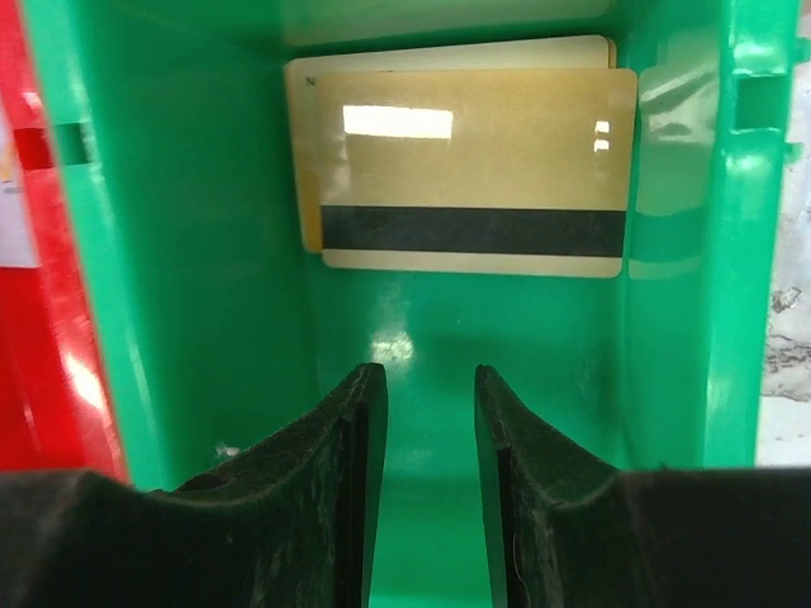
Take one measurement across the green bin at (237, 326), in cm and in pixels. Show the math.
Real size ≈ 11.7 cm
Edges: (91, 304), (767, 304)
Size in pixels = 767 - 91 = 676 px
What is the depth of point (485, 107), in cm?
14.5
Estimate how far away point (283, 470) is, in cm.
7.8
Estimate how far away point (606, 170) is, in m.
0.144
